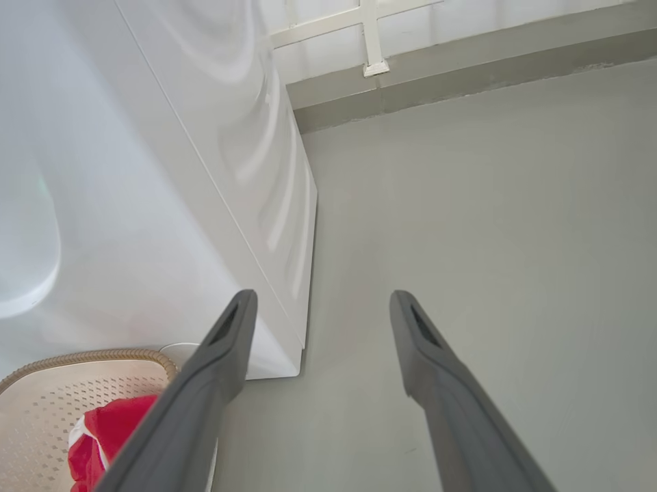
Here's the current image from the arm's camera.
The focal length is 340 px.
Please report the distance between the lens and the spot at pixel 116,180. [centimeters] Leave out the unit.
21.0

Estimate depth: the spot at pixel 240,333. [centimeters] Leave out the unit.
8.5

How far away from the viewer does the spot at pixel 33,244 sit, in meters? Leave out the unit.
0.277

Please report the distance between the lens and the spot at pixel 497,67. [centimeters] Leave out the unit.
79.3

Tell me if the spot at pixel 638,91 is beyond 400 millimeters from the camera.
yes

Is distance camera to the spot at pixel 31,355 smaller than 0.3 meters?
no

